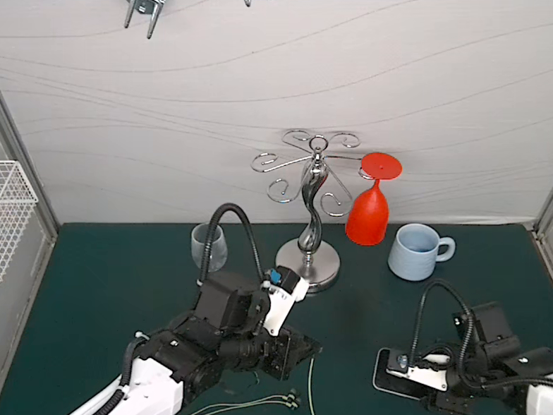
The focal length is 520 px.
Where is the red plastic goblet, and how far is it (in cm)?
(367, 224), 99.8 cm
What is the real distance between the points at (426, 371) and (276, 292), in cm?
25.2
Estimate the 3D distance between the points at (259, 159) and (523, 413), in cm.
61.8
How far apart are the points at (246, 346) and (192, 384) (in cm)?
11.3
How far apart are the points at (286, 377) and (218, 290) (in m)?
0.165
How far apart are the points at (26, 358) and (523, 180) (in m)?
1.141
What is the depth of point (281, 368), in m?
0.693
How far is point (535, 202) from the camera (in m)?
1.225
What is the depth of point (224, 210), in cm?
63.8
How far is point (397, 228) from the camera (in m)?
1.119
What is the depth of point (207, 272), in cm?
62.2
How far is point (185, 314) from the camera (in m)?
0.638
